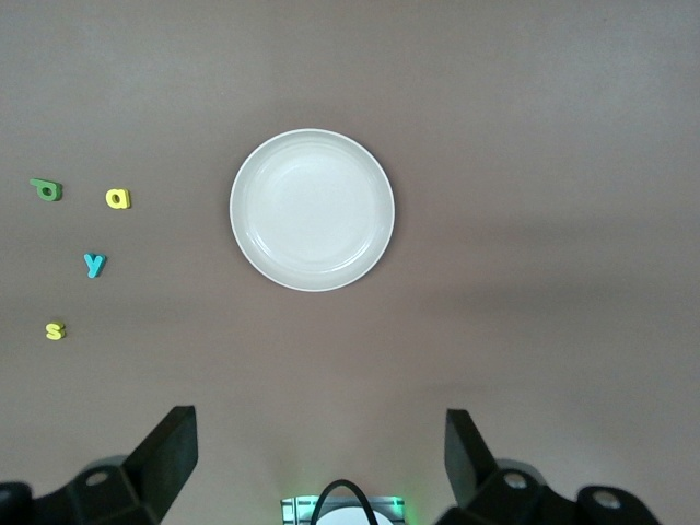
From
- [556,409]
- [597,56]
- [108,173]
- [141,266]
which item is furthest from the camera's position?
[556,409]

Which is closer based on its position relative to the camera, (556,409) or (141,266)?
(141,266)

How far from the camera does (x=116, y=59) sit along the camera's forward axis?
0.482 metres

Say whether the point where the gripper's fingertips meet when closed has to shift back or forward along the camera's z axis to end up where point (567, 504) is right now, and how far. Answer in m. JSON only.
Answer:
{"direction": "back", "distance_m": 0.062}

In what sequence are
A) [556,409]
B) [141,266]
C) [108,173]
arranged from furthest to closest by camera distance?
[556,409] > [141,266] > [108,173]

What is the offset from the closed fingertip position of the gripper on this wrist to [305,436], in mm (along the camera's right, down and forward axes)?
(-60, 202, 475)

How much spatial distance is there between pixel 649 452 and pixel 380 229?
54.7cm

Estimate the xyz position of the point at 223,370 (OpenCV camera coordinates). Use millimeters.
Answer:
(-185, 152, 605)

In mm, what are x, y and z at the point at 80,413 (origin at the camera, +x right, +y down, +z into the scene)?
(-409, 225, 629)

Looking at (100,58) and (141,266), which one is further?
(141,266)

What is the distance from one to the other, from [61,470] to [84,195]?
1.472ft

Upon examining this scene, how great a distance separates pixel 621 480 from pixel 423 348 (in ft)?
1.305

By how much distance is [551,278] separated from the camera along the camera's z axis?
0.559 m

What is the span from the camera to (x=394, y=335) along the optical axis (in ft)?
1.920

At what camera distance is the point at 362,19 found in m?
0.469

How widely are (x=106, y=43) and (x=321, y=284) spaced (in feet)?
1.225

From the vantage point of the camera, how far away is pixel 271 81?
1.603ft

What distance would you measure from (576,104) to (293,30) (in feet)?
1.115

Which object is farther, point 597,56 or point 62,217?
point 62,217

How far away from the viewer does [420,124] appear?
502mm

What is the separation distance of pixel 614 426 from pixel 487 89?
20.58 inches

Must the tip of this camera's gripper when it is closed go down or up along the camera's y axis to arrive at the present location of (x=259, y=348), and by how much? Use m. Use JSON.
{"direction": "down", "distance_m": 0.058}

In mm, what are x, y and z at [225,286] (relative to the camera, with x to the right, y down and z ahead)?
(-170, 29, 566)

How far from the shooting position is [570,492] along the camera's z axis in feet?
2.181

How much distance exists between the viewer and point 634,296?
56.6 centimetres

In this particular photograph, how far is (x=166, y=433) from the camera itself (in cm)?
12.7

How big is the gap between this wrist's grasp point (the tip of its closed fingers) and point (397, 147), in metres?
0.405
